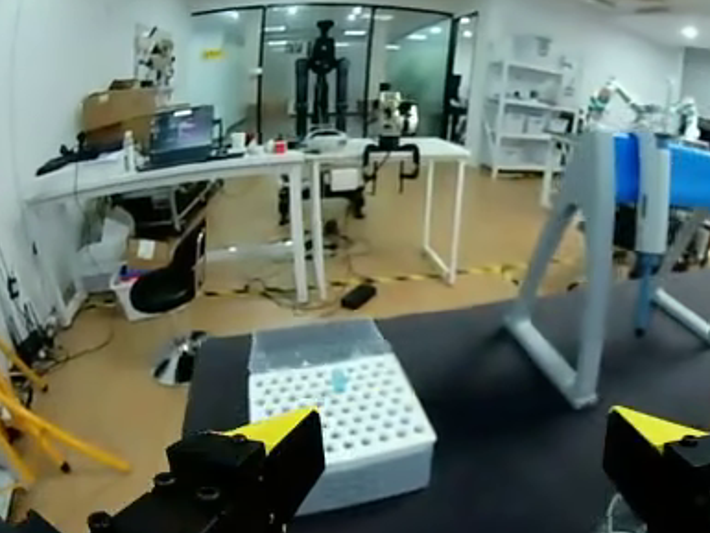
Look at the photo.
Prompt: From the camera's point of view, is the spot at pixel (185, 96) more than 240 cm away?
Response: yes

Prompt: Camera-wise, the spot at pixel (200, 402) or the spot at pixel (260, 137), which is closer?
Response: the spot at pixel (200, 402)

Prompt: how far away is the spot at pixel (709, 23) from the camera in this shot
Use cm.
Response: 247 cm

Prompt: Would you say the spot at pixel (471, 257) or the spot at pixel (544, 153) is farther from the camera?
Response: the spot at pixel (544, 153)

